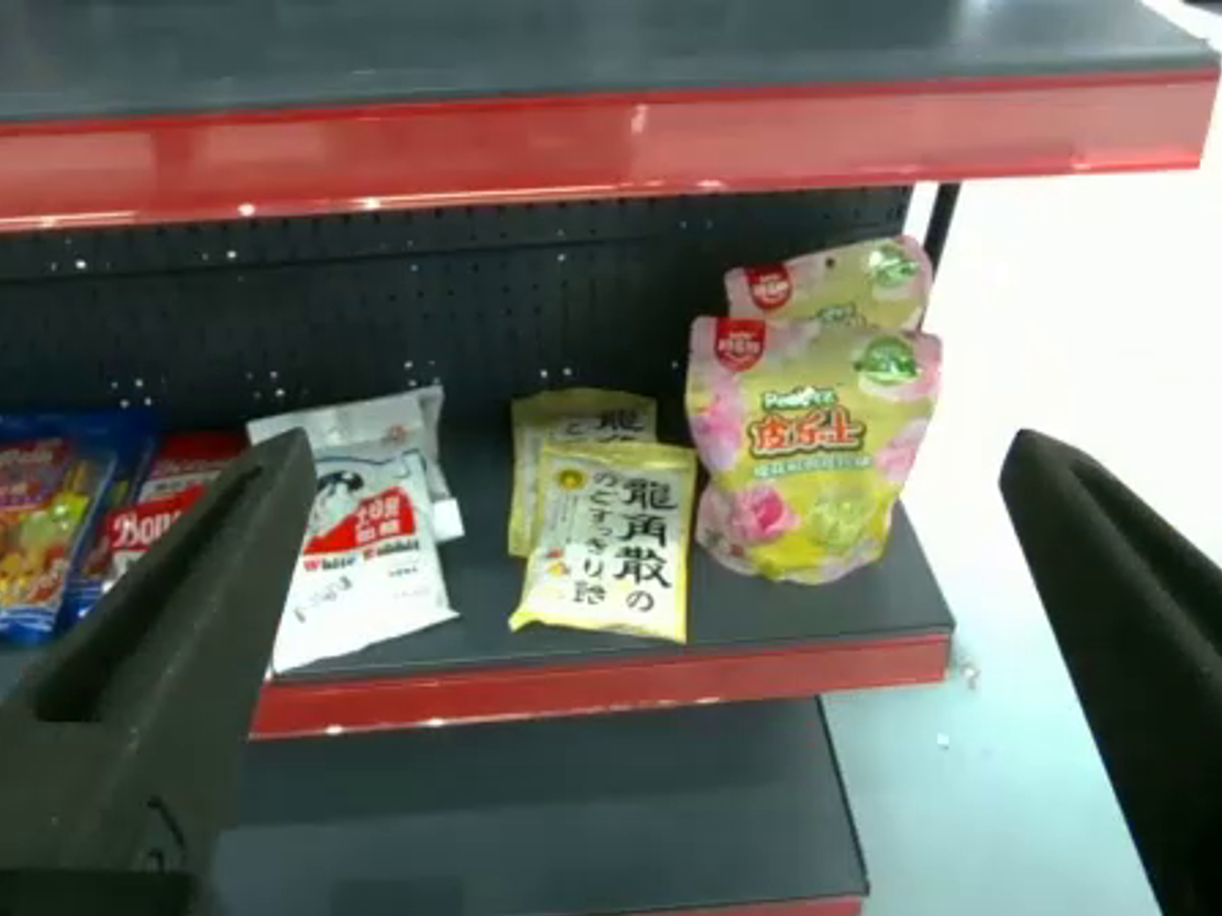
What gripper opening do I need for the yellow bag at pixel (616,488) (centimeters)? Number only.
12.0
